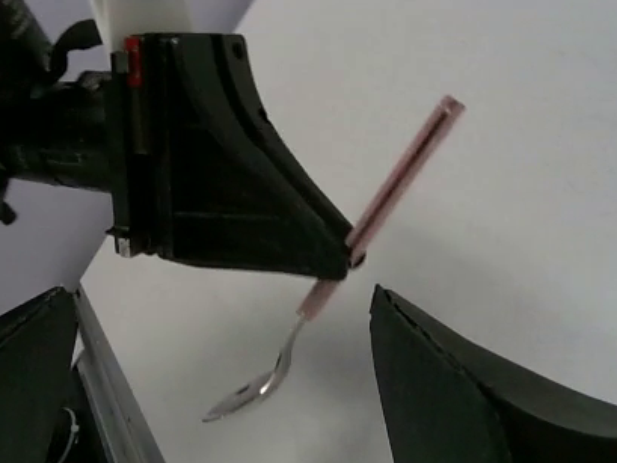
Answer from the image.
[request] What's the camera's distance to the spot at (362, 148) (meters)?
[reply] 0.506m.
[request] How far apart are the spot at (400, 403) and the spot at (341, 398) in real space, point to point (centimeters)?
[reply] 29.0cm.
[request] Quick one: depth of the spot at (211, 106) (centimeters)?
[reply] 24.6cm.
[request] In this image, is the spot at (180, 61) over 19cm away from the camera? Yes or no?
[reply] Yes.
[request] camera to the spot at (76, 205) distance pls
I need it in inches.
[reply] 33.1in.
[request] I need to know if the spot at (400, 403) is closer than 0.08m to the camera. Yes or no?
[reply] No.
